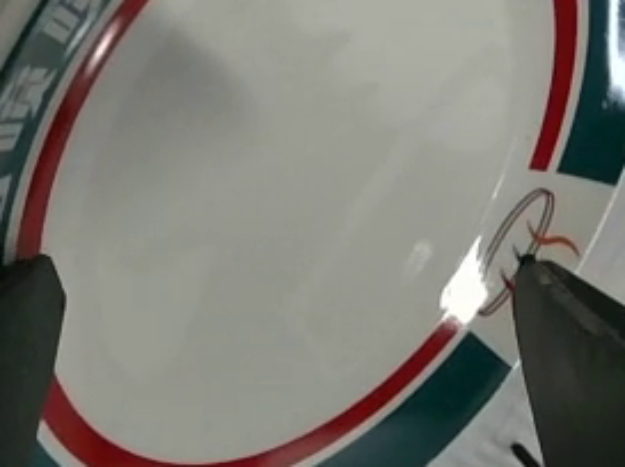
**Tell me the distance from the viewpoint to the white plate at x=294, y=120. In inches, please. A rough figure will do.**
The depth is 7 inches.

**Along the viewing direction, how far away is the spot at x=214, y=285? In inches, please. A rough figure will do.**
8 inches from the camera.

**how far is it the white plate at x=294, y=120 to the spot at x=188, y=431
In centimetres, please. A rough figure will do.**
Roughly 8 centimetres in a straight line.

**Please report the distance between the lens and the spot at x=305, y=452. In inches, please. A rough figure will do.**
9 inches or so.

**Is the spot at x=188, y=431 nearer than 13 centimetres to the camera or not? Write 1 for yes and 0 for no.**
0

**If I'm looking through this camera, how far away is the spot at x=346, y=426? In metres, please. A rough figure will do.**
The camera is 0.25 metres from the spot at x=346, y=426.

